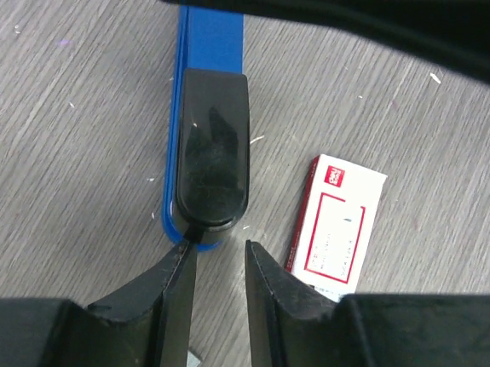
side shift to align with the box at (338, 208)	right: 62 millimetres
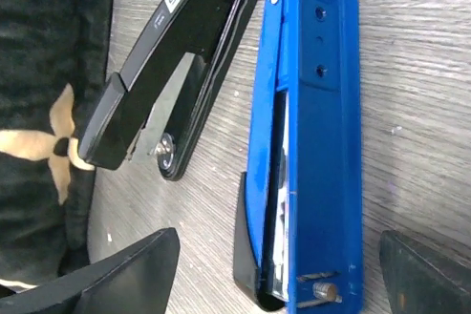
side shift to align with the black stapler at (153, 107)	left: 84 millimetres
